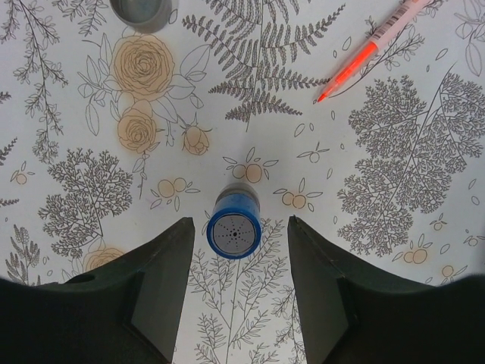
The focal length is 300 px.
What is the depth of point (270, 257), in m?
0.213
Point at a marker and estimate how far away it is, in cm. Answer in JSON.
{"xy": [384, 36], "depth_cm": 17.4}
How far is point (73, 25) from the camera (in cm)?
18.5
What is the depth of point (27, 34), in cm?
18.7
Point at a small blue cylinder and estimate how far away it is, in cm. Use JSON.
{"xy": [235, 224], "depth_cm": 14.6}
